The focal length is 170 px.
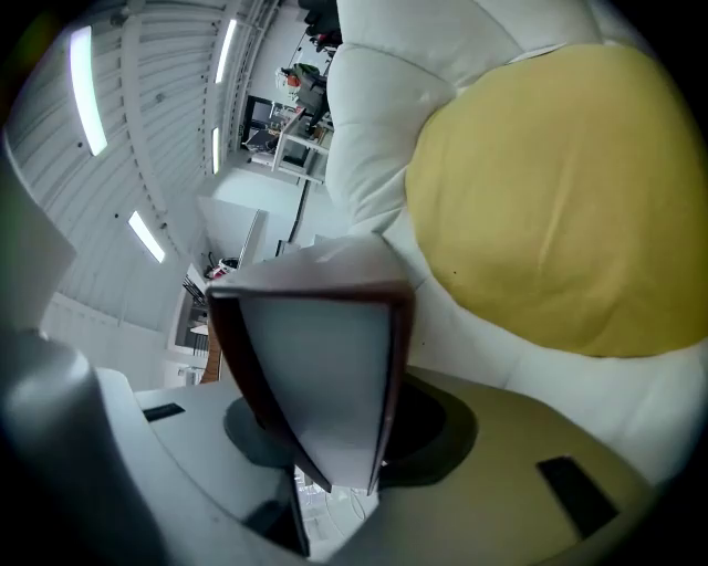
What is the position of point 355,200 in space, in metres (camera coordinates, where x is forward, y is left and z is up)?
(0.244, -0.004, 0.131)

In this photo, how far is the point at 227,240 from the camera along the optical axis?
164.39 inches

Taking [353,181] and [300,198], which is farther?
[300,198]

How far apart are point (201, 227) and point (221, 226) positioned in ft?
1.98

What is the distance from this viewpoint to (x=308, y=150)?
4249 mm

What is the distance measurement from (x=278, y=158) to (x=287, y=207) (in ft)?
8.05

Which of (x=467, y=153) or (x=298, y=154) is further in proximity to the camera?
(x=298, y=154)

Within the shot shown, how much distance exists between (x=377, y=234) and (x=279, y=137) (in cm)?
229.6

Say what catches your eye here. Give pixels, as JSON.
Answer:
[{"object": "yellow cushion", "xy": [564, 199]}]

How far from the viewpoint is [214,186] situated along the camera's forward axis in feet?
10.25

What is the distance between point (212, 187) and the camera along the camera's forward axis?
3106mm

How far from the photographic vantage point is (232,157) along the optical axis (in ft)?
11.65

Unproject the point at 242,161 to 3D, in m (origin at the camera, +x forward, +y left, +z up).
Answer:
(3.685, 3.165, 3.543)

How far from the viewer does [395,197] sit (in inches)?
8.19

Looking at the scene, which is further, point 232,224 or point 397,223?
point 232,224

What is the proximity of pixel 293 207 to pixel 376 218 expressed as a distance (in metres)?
4.68

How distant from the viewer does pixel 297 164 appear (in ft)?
14.85

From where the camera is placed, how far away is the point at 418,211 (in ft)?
0.56
